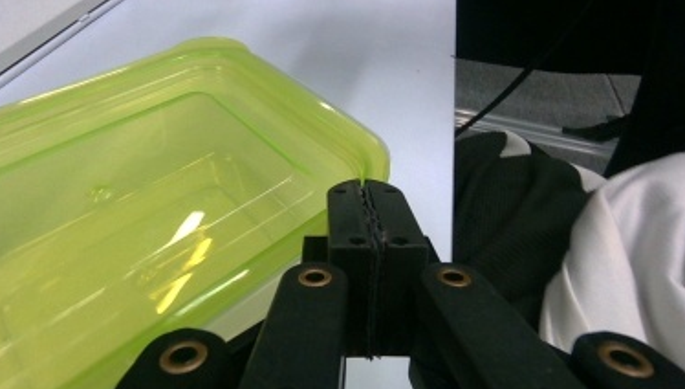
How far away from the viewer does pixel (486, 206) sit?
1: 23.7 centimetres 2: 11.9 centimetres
1
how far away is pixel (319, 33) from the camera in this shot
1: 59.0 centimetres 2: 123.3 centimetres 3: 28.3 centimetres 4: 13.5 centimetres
3
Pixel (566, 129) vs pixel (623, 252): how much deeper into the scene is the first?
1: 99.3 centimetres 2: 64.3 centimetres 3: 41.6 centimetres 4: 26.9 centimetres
1
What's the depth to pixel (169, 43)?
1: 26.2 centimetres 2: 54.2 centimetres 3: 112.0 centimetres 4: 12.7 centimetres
1
